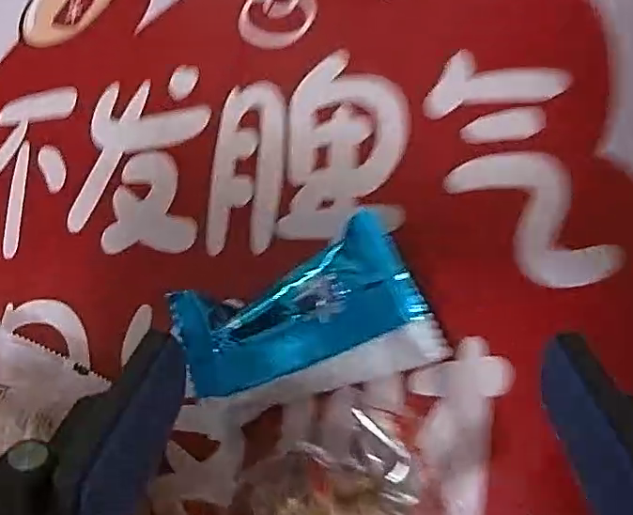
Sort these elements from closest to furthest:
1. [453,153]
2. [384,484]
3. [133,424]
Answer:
1. [133,424]
2. [384,484]
3. [453,153]

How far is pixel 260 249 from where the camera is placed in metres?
0.202

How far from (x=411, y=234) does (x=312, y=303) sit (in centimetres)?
4.2

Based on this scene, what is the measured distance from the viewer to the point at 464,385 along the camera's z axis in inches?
6.83

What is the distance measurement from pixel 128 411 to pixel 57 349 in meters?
0.144

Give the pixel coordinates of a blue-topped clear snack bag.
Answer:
(305, 384)

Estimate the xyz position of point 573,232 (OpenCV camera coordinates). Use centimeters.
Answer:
(8.2, -0.7, 17.1)

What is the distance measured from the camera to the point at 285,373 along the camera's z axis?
0.171 m

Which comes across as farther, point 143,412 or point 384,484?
point 384,484

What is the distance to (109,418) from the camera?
9.4 centimetres

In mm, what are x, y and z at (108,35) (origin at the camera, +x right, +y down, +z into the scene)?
(-101, -102, 246)

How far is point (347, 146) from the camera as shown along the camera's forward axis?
0.199 meters

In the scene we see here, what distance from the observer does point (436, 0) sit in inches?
7.88

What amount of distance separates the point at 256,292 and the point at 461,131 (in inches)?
3.54

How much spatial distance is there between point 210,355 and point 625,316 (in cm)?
13.0

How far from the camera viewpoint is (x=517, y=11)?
0.190 m

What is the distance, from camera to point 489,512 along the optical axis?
6.44 inches
